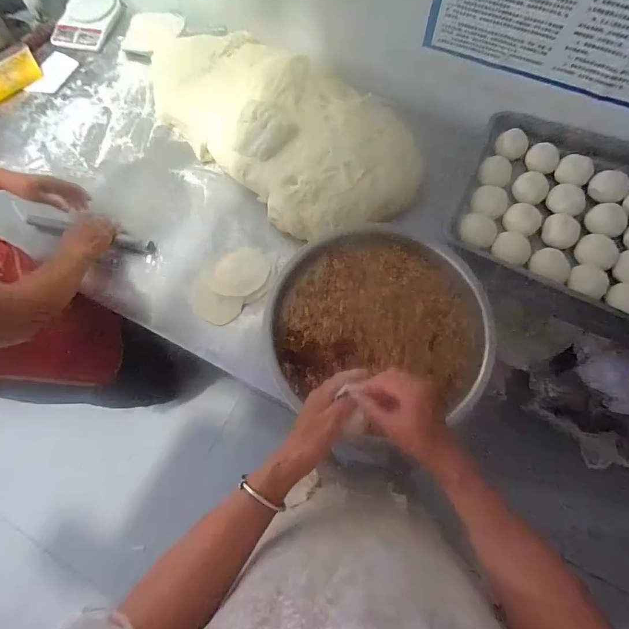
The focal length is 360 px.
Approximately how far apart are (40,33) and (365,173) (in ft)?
3.475

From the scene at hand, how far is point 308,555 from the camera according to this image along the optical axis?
350 millimetres

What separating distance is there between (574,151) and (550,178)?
7.8 centimetres

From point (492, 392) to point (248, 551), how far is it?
921 mm

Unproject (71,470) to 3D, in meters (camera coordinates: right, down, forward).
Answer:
(-0.938, 0.598, 1.426)

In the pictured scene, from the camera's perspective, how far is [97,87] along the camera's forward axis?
3.126 feet

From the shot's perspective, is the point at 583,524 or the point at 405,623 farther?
the point at 583,524

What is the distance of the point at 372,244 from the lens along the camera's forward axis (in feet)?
2.260

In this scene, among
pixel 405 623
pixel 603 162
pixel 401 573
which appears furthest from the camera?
pixel 603 162

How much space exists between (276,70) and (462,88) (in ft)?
1.377

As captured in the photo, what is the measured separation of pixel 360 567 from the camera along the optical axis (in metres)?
0.326

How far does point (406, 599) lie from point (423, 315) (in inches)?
17.62

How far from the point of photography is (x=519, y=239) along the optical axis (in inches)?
27.64

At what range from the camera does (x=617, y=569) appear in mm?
1037

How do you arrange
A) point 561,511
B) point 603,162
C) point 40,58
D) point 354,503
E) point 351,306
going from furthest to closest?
point 561,511, point 40,58, point 603,162, point 351,306, point 354,503

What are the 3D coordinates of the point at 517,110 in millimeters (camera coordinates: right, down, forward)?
(446, -451, 753)

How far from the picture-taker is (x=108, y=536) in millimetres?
1433

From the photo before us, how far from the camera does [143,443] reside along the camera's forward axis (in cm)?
140.9

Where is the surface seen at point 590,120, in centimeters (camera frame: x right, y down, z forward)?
(58.8, -41.5, 72.7)

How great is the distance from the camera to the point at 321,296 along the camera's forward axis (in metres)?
0.659

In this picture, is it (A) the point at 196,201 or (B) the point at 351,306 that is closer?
(B) the point at 351,306

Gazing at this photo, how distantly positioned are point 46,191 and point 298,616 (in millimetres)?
897

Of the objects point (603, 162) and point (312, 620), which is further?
point (603, 162)
